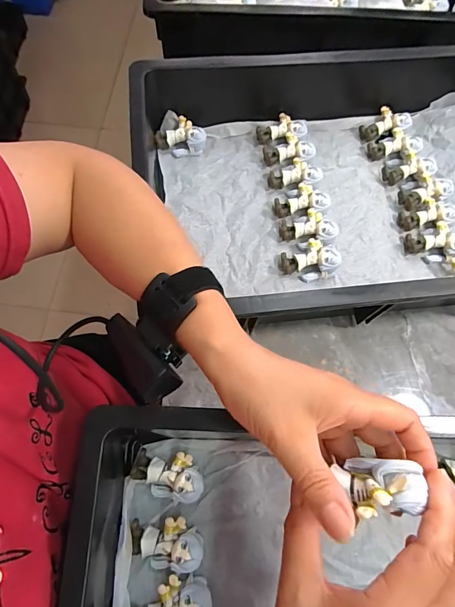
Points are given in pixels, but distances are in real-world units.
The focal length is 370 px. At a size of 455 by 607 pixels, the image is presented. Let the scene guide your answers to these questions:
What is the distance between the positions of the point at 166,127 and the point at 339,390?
41.5 cm

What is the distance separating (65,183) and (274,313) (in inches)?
7.47

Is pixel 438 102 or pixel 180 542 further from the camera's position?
pixel 438 102

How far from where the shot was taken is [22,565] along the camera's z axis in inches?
8.47

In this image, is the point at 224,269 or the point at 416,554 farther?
the point at 224,269

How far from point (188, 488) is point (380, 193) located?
396 millimetres

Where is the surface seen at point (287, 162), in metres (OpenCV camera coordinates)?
(0.075, -0.178, 0.472)

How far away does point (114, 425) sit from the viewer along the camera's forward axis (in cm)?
26.0

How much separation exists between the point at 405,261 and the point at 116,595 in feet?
1.39

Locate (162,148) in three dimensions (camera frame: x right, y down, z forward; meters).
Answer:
(-0.086, -0.201, 0.479)

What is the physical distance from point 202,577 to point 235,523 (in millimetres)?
47

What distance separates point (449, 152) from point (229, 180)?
0.28 meters

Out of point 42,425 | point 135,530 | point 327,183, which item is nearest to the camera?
point 42,425

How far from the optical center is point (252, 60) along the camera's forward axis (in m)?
0.43

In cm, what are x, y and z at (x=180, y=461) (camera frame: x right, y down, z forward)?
(-4.1, 13.6, 31.0)

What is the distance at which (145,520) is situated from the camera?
1.014 ft

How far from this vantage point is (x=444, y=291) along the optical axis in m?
0.32

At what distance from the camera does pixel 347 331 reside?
0.40 metres

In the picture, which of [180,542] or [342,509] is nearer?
[342,509]

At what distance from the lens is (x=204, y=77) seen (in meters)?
0.44

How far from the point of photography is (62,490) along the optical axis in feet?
0.86

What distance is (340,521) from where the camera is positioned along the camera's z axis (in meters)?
0.18

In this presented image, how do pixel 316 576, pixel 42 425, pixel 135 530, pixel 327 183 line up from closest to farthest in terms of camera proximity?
pixel 316 576 → pixel 42 425 → pixel 135 530 → pixel 327 183
